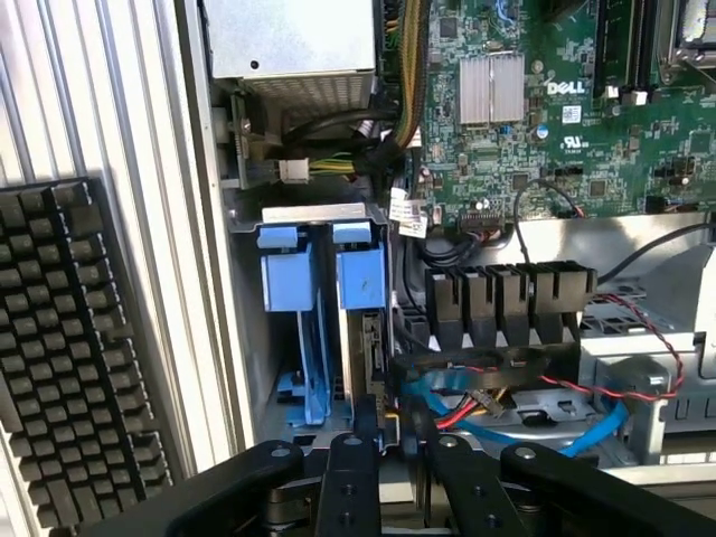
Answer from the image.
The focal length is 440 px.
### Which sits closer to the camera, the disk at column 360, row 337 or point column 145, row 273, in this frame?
The disk at column 360, row 337

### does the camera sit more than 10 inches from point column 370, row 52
Nope

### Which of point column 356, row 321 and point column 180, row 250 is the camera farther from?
Point column 180, row 250

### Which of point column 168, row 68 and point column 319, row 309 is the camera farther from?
Point column 168, row 68

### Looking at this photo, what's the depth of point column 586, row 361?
10.8 inches

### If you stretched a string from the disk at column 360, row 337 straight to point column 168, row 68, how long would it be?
10.1 inches

